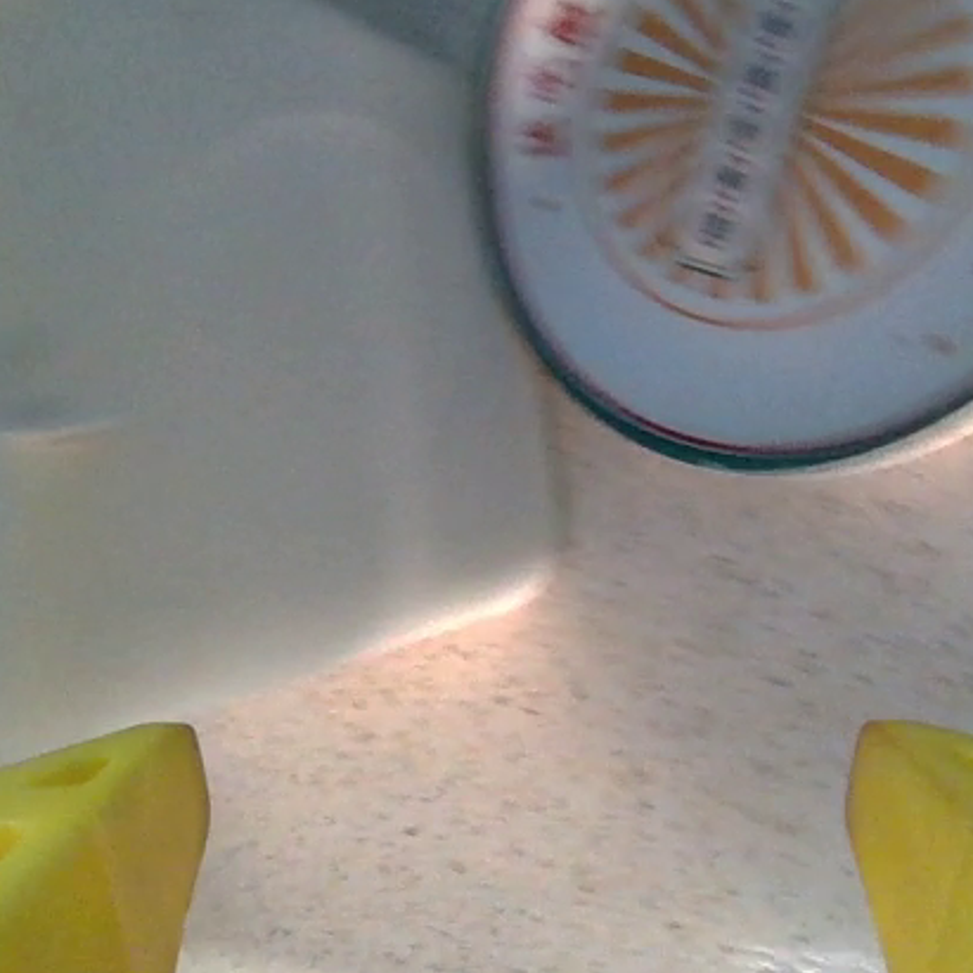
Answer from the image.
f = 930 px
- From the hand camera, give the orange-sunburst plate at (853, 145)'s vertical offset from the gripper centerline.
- 3.4 centimeters up
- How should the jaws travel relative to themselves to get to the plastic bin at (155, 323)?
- 7.1 centimeters left, then 1.1 centimeters up, then 10.0 centimeters forward
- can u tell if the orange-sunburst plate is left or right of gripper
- Right
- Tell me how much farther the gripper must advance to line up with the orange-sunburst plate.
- 16.3 centimeters
